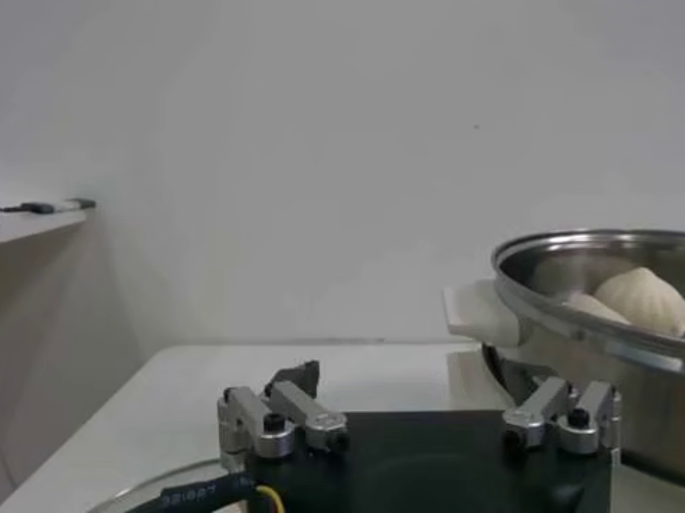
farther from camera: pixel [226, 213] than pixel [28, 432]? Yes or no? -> no
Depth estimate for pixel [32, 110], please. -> 67.3 centimeters
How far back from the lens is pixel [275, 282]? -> 69.9 centimeters
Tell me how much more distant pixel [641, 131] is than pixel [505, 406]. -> 31.0 centimeters
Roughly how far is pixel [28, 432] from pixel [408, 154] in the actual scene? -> 76.2 centimeters
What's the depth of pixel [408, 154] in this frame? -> 63.6 centimeters
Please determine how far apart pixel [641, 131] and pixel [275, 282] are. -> 56.5 centimeters
